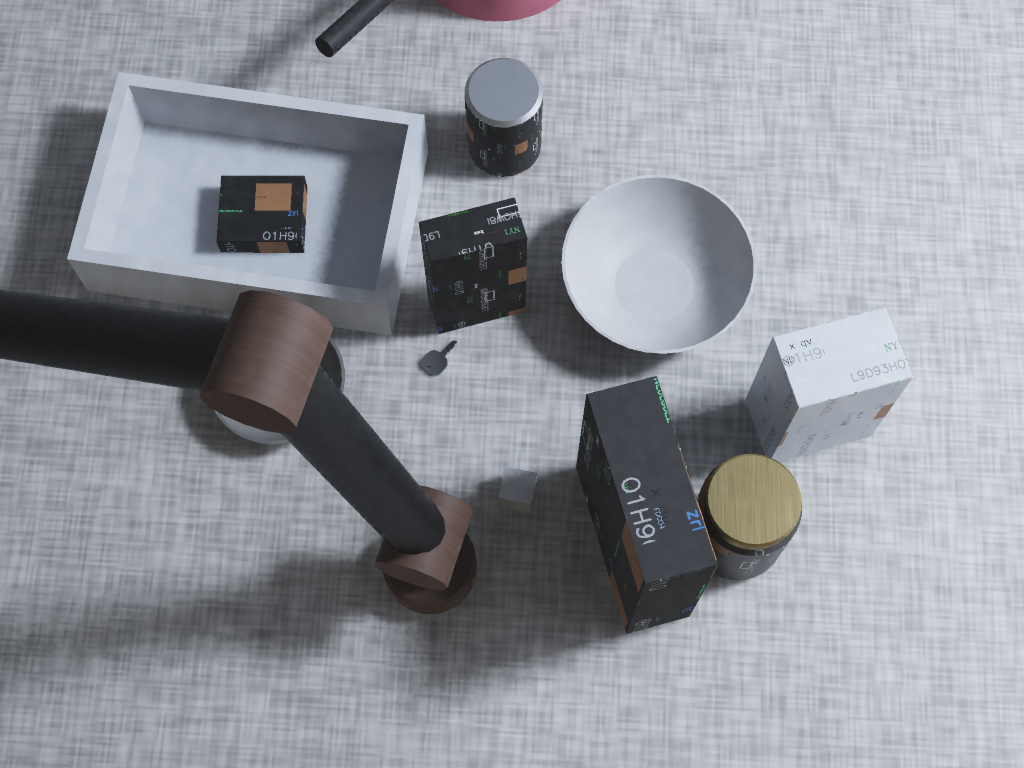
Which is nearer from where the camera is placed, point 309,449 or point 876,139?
point 309,449

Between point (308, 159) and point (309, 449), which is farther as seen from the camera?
point (308, 159)

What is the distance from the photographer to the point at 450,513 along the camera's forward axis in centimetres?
130.0

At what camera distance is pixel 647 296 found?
4.983 feet

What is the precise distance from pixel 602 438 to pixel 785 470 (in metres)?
0.18

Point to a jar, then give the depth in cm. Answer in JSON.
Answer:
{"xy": [749, 514], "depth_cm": 132.6}

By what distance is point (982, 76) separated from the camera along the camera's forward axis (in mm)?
1606

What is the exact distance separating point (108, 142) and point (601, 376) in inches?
20.42

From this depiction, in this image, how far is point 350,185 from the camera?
1.56m

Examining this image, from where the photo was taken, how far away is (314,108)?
59.33 inches

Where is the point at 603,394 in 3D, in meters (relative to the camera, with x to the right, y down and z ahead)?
(0.074, 0.008, 1.270)

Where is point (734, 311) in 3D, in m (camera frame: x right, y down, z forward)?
(0.208, -0.068, 1.469)

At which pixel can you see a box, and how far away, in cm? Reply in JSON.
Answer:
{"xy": [262, 214], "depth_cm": 152.0}

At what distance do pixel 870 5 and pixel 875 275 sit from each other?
0.31 meters

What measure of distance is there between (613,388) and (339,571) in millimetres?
333

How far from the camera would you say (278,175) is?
1.56 meters

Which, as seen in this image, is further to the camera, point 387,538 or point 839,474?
point 839,474

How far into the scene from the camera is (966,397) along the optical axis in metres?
1.49

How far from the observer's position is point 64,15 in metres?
1.63
